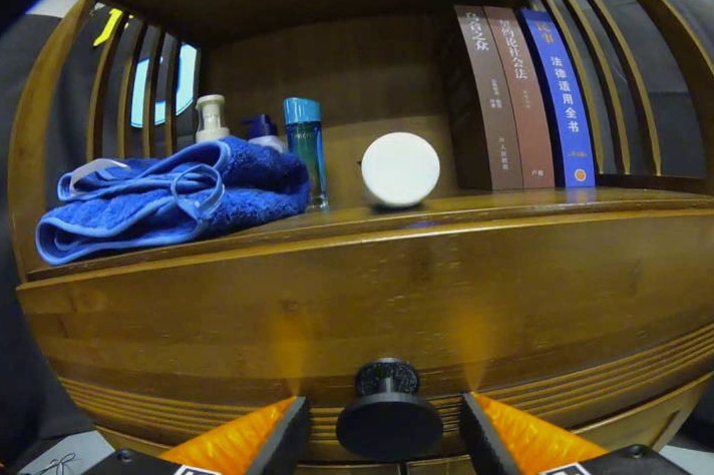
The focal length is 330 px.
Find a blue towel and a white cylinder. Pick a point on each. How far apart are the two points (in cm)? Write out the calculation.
Blue towel: pixel (108, 209), depth: about 13.6 cm
White cylinder: pixel (402, 161), depth: about 14.5 cm
Gap in the image plane: about 16.9 cm
Depth gap = 14.5 - 13.6 = 0.9 cm
Straight-line distance = sqrt(gap in the image plane^2 + depth gap^2) = sqrt(16.9^2 + 0.9^2) = 16.9 cm
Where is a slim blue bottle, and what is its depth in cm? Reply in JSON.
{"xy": [304, 134], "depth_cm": 30.7}
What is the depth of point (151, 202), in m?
0.135
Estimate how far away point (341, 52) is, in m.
0.391
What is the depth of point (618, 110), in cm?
23.5
